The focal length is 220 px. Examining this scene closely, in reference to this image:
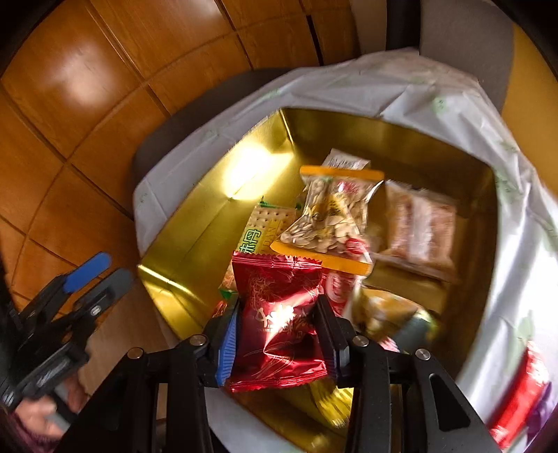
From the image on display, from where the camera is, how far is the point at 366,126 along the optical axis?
0.201 metres

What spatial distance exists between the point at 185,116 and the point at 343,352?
0.670m

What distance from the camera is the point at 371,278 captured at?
0.553ft

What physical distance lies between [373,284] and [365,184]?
0.086 meters

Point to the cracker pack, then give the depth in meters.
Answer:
[262, 230], 0.201 meters

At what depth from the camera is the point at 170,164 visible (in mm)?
374

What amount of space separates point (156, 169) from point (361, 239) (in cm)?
42.6

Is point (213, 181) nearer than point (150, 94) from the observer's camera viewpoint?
Yes

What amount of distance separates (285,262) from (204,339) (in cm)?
5.6

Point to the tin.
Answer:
[384, 118]

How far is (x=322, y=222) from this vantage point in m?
0.171

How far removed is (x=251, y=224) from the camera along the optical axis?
0.208 m

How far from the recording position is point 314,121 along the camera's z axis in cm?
24.0

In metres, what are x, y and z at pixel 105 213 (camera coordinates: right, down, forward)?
(-0.686, -0.120, 0.647)

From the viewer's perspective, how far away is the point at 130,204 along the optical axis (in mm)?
711

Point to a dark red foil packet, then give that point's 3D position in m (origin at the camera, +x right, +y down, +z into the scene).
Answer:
[276, 279], at (-0.001, 0.018, 0.108)

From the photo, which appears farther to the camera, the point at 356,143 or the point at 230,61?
the point at 230,61

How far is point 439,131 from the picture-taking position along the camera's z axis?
208mm

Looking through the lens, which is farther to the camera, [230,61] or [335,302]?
[230,61]

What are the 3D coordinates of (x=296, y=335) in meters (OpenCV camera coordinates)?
(0.009, 0.046, 0.101)
